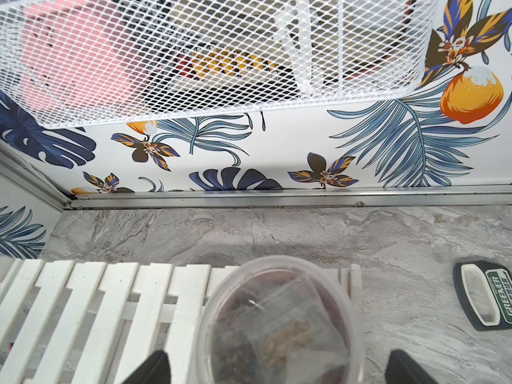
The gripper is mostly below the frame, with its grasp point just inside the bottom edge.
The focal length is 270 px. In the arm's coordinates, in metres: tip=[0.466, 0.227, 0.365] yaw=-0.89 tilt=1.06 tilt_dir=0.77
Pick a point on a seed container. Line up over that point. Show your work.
Seed container: at (277, 344)
Going straight down, the gripper lands at: (286, 369)
Offset right in the image: about -0.003 m
Offset up in the image: about 0.009 m
Image right, in the arm's axes = (cos(yaw), sin(yaw)) = (cos(-0.89), sin(-0.89)) = (0.629, -0.777)
Image up, in the arm's axes = (-sin(yaw), cos(yaw)) = (0.777, 0.629)
Move = offset right * image right + offset up * image up = -0.003 * (0.629, -0.777) + 0.009 * (0.777, 0.629) = (0.005, 0.008) m
New position = tip + move = (0.466, 0.227) + (0.005, 0.008) = (0.471, 0.235) m
Length of the move = sqrt(0.005^2 + 0.008^2) = 0.009 m
Lined up already (within 0.02 m)? 0.009 < 0.02, so yes
